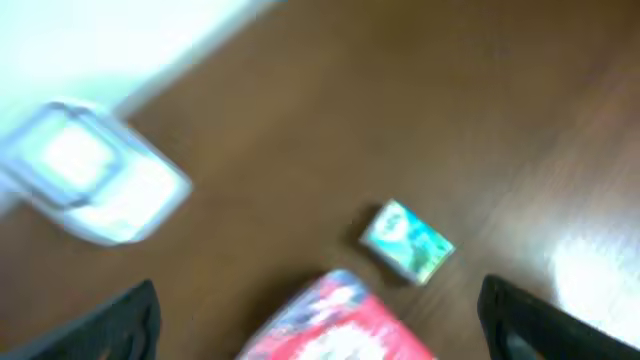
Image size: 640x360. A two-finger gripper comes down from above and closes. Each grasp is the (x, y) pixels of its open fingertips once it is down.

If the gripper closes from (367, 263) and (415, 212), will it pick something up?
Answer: Yes

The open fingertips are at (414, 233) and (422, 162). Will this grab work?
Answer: No

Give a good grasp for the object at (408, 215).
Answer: [[401, 201], [404, 291]]

